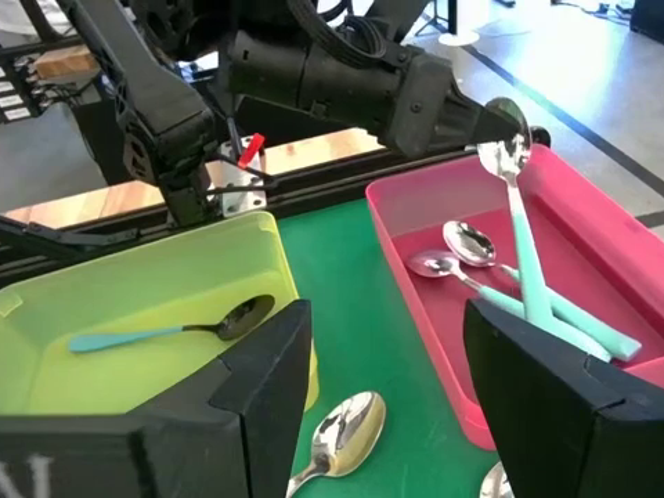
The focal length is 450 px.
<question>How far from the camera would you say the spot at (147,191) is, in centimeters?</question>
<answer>63.1cm</answer>
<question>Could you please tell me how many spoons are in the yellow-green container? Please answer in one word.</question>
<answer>One</answer>
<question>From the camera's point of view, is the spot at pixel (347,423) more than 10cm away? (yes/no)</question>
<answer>Yes</answer>
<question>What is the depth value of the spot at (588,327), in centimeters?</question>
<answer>32.2cm</answer>
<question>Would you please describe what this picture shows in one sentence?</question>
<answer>A black robot arm reaches over a green work surface where spoons, some with turquoise handles, are spread between a yellow-green container, a pink container and the surface itself, with dark gripper fingers in the foreground.</answer>
